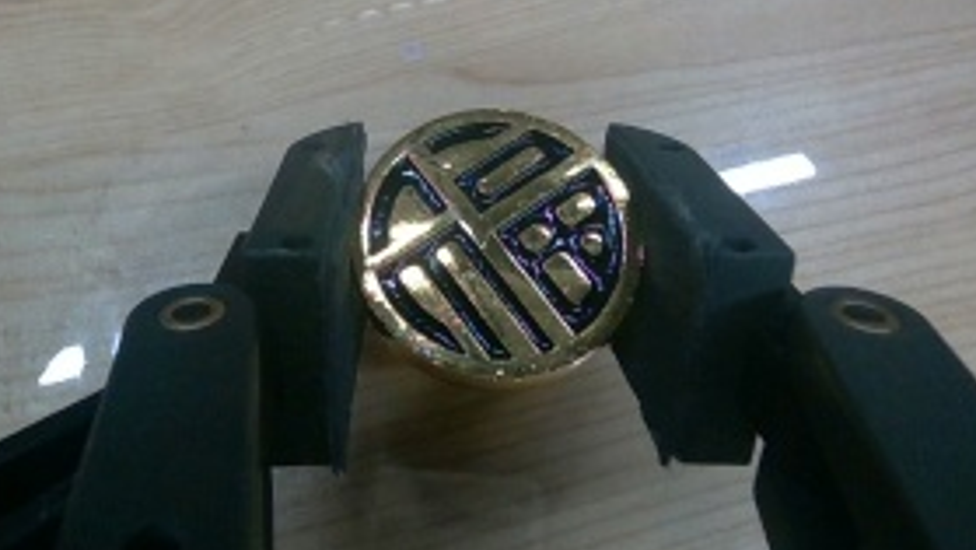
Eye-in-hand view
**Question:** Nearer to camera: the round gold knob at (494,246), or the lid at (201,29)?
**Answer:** Looks like the round gold knob.

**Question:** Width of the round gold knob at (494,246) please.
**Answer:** That'd be about 1.0 inches.

